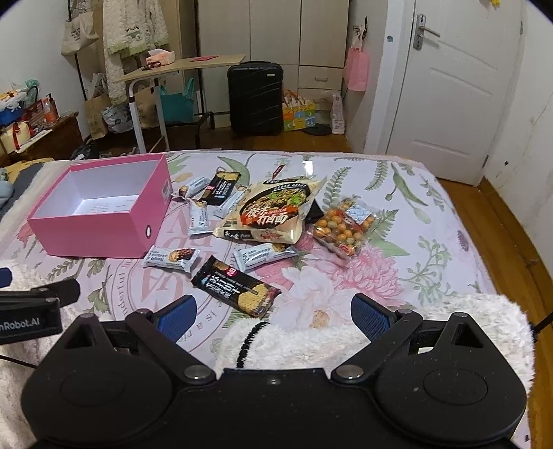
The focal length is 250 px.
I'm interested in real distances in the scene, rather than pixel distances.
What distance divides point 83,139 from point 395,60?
2218 millimetres

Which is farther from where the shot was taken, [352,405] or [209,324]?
[209,324]

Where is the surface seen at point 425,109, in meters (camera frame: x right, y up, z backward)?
(0.881, 0.751, -1.160)

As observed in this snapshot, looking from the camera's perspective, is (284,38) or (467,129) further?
(284,38)

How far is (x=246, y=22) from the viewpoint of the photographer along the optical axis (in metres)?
1.28

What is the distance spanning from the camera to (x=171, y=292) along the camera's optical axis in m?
0.39

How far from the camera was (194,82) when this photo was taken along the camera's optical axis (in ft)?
4.87

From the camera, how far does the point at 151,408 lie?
41 mm

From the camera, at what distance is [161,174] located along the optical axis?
1.592 feet

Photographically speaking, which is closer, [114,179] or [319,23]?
[114,179]

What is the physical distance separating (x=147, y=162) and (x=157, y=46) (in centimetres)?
147.7

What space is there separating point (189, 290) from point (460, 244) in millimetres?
551

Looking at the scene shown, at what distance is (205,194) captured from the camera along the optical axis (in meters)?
0.54

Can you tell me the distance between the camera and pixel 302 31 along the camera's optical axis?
1357 millimetres

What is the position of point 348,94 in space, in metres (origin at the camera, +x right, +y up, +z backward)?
(0.539, 1.041, -1.579)

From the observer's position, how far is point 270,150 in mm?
1616

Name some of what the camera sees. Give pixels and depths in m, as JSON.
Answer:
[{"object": "white fluffy blanket", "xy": [345, 335], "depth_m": 0.268}, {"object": "black cracker pack", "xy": [235, 286], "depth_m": 0.378}, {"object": "open pink box", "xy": [93, 235], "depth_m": 0.383}, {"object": "white door", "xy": [456, 86], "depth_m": 1.001}, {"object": "large noodle packet", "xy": [273, 210], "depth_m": 0.422}]

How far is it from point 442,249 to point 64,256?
79.6 cm
